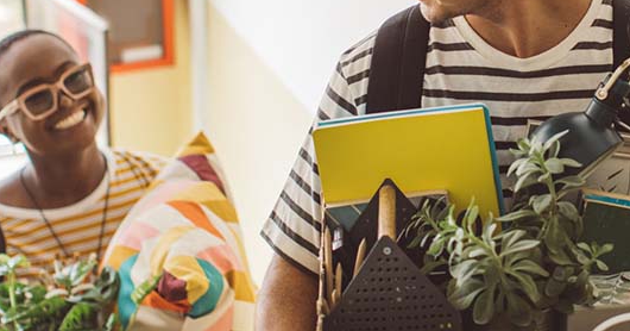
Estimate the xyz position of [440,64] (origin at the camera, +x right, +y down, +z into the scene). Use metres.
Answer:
(0.15, -0.12, 1.54)

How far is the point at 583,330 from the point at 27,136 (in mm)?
1529

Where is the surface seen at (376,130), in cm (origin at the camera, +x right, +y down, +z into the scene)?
(6, -4, 136)

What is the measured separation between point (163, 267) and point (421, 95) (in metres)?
0.76

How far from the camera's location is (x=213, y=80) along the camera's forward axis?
494cm

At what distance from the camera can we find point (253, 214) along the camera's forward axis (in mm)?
4580

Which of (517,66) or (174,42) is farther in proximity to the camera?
(174,42)

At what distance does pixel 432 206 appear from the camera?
137 cm

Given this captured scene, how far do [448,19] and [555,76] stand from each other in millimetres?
144

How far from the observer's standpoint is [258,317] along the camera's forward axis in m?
1.59

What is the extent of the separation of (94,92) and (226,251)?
0.50 metres

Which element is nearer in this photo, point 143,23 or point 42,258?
point 42,258

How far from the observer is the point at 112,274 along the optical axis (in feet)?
7.09

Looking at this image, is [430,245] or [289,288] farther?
[289,288]

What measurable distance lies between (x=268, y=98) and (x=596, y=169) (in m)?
2.85

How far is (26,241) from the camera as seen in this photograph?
245 centimetres

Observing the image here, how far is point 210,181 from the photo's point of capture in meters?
2.44

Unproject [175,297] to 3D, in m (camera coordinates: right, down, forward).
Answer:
(-0.22, 0.21, 2.09)

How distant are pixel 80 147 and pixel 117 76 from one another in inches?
98.5

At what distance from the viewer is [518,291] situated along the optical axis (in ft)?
3.93

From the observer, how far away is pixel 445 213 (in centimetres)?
136

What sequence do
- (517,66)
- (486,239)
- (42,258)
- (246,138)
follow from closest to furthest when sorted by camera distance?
(486,239)
(517,66)
(42,258)
(246,138)

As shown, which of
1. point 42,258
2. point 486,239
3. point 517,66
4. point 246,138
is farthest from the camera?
point 246,138
